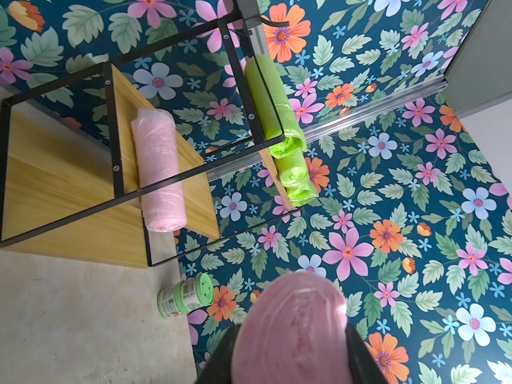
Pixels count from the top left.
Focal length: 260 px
- To pass between the small green-lidded jar at pixel (189,296) and the pink roll at pixel (292,380) without going around either, which side of the pink roll at pixel (292,380) should the fingers skim past, left or right?
= left
- Tap the small green-lidded jar at pixel (189,296) on its side farthest from the pink roll at pixel (292,380). Does it scoot left or right as the camera sees it?
= right
